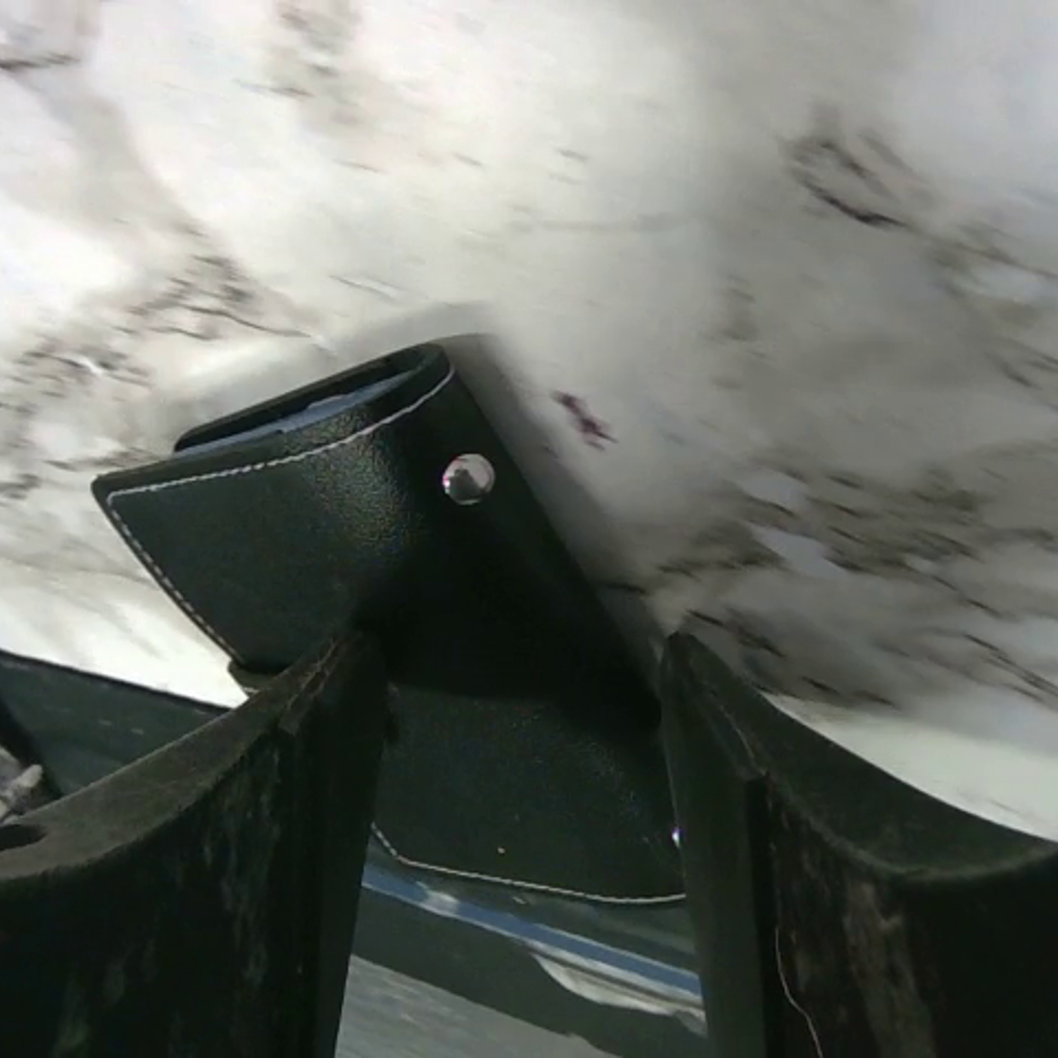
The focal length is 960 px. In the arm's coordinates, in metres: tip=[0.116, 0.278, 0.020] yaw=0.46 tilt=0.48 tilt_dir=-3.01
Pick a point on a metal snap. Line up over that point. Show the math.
Metal snap: at (470, 479)
Where the gripper would land: (521, 655)
Offset right in the image ≈ -0.006 m
Offset up in the image ≈ 0.033 m
Image right, in the arm's axes = (cos(yaw), sin(yaw)) = (cos(0.46), sin(0.46)) = (0.896, 0.444)
Image up, in the arm's axes = (-sin(yaw), cos(yaw)) = (-0.444, 0.896)
Move = offset right × image right + offset up × image up = -0.006 × (0.896, 0.444) + 0.033 × (-0.444, 0.896) = (-0.020, 0.027) m
Target = tip + move = (0.116, 0.278) + (-0.020, 0.027) = (0.096, 0.305) m
Length of the move = √((-0.020)² + 0.027²) = 0.034 m
Lined up before the move (within 0.02 m)? 0.034 ≥ 0.02, so no
